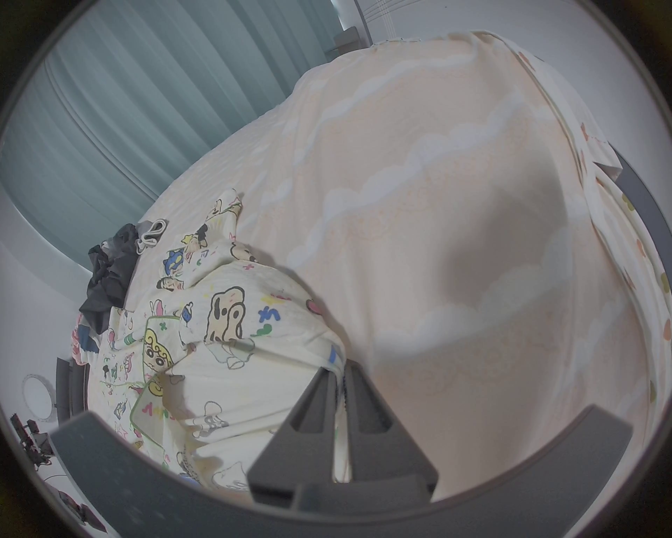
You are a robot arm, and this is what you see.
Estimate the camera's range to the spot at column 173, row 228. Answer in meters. 0.346 meters
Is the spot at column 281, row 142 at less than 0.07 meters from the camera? no
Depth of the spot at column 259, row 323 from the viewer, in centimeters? 8.0 centimeters
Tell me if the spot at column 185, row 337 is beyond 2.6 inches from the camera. yes
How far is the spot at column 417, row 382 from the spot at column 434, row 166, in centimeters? 9.0 centimeters
